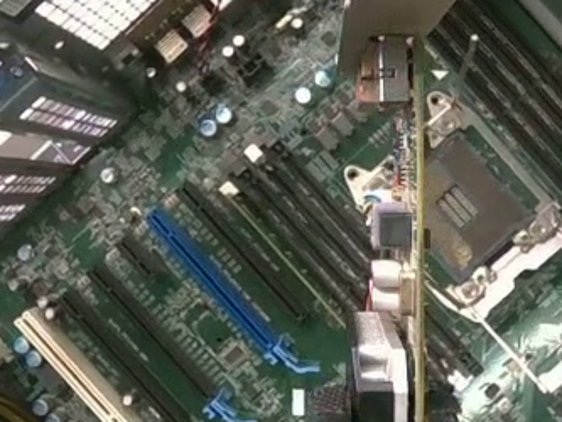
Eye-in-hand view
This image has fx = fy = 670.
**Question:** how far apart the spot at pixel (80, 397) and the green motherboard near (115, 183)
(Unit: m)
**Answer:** 0.112 metres

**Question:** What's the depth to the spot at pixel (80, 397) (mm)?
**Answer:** 352 millimetres

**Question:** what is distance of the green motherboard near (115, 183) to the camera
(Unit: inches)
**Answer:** 13.7 inches

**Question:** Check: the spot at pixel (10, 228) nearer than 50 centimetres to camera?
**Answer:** yes

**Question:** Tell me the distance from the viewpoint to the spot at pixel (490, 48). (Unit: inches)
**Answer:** 12.7 inches

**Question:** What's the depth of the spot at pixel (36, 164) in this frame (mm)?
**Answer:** 304 millimetres

